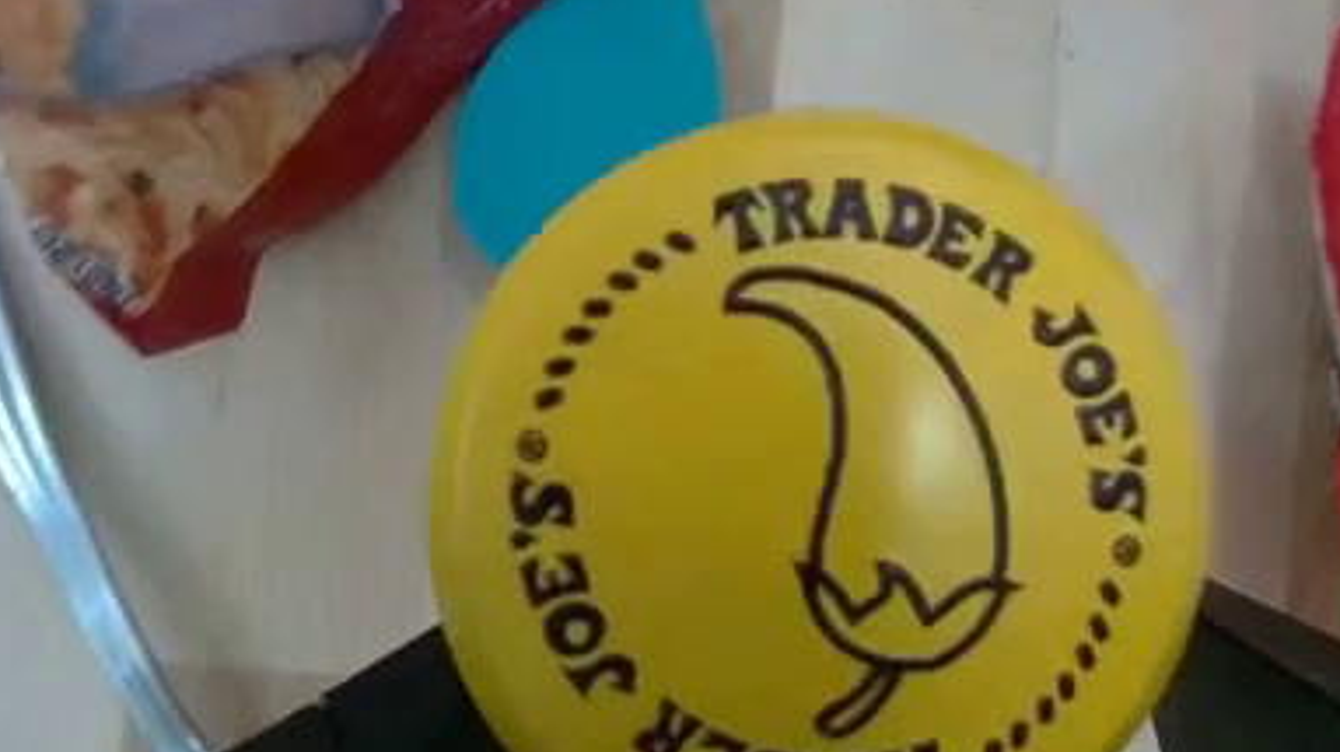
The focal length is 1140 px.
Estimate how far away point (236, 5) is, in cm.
13.4
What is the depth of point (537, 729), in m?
0.070
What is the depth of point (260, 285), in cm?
17.2
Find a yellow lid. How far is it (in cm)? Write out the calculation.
Pixel: (820, 501)
Opposite edges: (432, 507), (1205, 507)
Size in the image = 1205 - 432 = 773 px
Actual size ≈ 5.0 cm
Depth = focal length × actual size / size in the image = 1140 × 5.0 / 773 = 7.4 cm
